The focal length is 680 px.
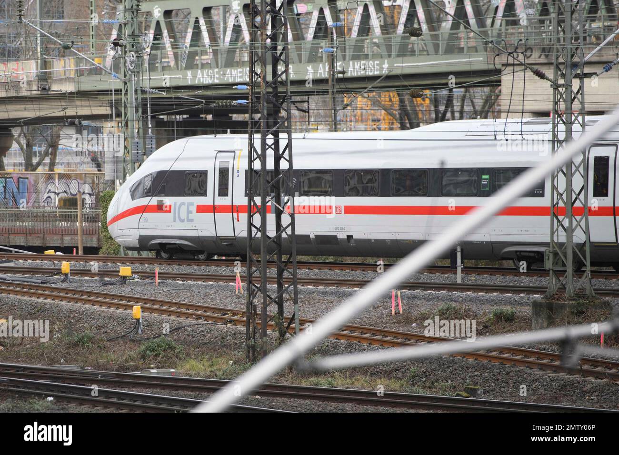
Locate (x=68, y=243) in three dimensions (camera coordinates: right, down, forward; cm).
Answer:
(-1052, 70, 2950)

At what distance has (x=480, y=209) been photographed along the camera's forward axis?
6.98 feet

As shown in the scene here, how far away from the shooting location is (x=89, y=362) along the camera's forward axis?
1231 centimetres

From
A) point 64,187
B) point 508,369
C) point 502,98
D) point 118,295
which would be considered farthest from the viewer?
point 64,187

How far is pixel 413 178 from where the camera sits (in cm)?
1800

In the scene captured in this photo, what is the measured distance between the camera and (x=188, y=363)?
12.4 m

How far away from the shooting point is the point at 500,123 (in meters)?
17.8

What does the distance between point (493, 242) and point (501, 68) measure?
10290mm

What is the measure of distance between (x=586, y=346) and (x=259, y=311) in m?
7.49

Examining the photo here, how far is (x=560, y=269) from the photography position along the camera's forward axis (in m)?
15.4

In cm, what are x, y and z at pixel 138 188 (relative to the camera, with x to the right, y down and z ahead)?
(-520, -119, 2053)

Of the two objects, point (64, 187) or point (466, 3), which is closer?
point (466, 3)

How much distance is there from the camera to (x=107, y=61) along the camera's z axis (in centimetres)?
3559

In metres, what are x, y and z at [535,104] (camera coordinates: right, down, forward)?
(8.22, -4.47, 24.55)

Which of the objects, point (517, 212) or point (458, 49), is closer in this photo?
point (517, 212)

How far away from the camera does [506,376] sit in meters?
10.9

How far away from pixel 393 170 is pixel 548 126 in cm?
405

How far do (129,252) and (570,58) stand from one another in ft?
56.5

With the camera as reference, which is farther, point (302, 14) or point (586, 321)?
point (302, 14)

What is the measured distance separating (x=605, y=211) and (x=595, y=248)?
96 cm

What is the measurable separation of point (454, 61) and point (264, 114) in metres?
17.1

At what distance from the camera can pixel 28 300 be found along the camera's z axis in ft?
53.7

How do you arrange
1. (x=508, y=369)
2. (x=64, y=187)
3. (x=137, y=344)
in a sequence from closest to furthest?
(x=508, y=369) → (x=137, y=344) → (x=64, y=187)
